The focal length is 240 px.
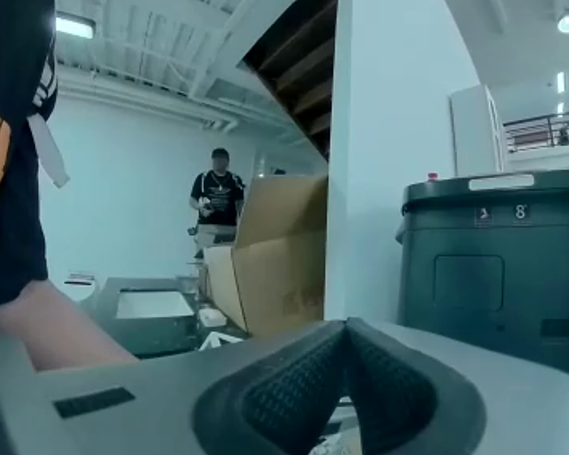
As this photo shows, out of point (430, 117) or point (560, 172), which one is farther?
point (430, 117)

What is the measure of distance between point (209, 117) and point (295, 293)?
2934 millimetres

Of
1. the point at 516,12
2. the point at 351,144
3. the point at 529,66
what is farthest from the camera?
the point at 529,66

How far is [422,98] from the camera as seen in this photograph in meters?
1.022

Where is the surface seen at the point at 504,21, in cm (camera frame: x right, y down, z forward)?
(389.2, -391.6, 233.1)

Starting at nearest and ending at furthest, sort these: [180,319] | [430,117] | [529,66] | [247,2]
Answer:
[180,319], [430,117], [247,2], [529,66]

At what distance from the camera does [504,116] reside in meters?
3.729

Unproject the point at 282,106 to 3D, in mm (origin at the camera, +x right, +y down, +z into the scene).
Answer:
(-59, -1250, 2369)

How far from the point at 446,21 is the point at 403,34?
4.291ft

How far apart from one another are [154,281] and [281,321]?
0.945 m

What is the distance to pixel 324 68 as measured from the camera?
1769 mm

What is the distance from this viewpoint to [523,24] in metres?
2.178

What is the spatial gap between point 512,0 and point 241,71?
4.868m

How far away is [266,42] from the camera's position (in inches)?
73.01

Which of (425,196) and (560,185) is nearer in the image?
(560,185)

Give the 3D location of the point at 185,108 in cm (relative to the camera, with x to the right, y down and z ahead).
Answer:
(-131.6, -145.4, 287.7)

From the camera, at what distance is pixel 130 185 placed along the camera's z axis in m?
2.870

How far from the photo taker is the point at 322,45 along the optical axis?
162.4cm

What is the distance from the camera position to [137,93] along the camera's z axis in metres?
2.573

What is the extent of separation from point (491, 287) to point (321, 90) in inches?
84.22

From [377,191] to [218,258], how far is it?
646 mm

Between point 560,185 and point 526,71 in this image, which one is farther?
point 526,71

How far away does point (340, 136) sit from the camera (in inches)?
30.06
